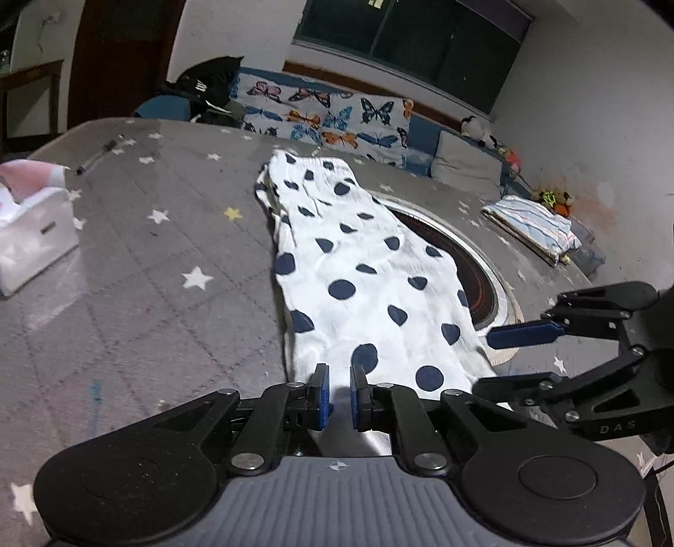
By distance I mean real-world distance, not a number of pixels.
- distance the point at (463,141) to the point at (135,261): 2.27 m
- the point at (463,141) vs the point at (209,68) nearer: the point at (209,68)
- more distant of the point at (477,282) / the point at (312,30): the point at (312,30)
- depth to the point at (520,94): 2.14 m
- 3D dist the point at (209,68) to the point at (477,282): 1.88 m
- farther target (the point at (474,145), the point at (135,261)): the point at (474,145)
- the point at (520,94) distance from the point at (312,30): 1.96 m
